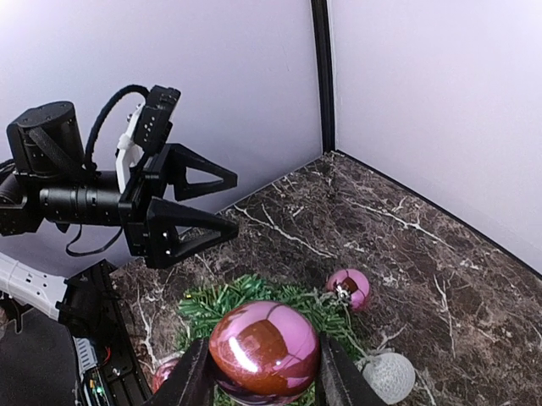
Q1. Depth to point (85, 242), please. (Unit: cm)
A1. approx. 58.8 cm

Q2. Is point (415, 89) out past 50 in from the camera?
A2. nope

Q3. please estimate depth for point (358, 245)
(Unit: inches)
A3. approx. 22.4 in

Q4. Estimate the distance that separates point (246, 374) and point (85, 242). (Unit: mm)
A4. approx. 661 mm

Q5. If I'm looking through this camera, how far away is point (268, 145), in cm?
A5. approx. 76.6 cm

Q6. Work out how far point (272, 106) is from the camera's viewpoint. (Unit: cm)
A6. approx. 71.2 cm

